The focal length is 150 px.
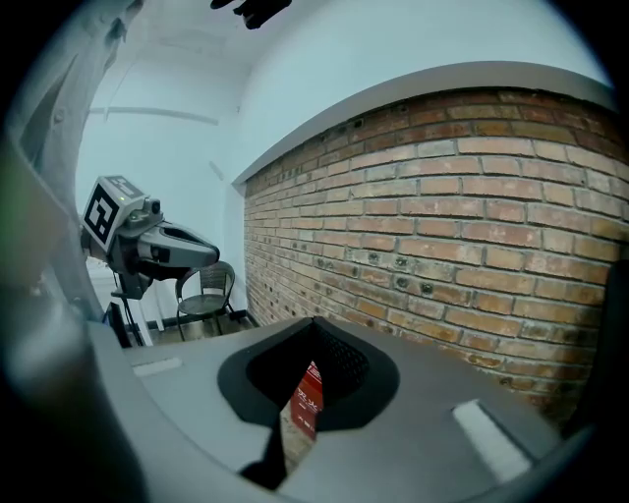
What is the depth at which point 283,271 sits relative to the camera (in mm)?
908

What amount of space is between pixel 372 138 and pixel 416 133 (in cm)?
15.6

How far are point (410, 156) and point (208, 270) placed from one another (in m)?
1.654

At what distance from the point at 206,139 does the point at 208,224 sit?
882 millimetres

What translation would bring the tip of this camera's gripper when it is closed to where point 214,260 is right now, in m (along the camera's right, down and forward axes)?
(-0.128, -0.032, 0.074)

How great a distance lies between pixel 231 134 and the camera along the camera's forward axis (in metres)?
1.239

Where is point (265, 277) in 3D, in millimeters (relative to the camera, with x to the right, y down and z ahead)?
(-370, 249, 1101)

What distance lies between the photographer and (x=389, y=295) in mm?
449

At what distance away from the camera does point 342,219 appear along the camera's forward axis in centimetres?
57.6

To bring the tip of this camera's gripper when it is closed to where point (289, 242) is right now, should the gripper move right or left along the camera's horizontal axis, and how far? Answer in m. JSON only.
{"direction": "left", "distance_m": 0.134}

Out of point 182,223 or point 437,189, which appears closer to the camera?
point 437,189

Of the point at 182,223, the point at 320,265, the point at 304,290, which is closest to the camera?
the point at 320,265

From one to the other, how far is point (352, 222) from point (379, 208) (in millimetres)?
116

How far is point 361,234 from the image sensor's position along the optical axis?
20.47 inches

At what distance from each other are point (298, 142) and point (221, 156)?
109.2 cm

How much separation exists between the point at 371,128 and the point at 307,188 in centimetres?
39.8

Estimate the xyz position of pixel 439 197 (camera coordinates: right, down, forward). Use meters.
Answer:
(0.350, -0.132, 0.330)

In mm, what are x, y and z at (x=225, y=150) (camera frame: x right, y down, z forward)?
(-904, -970, 1240)

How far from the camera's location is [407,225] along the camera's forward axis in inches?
15.91

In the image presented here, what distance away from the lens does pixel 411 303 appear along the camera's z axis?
397 mm

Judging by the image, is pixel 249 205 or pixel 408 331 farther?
pixel 249 205

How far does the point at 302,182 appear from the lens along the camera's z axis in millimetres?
745

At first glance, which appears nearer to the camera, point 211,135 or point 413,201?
point 413,201

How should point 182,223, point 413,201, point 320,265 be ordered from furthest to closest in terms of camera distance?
point 182,223 > point 320,265 > point 413,201

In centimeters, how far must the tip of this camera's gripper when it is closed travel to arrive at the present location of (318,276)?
58.5

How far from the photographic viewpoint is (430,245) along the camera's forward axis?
1.174 ft

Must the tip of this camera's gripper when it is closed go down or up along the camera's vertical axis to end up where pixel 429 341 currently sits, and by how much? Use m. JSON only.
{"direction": "down", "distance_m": 0.246}
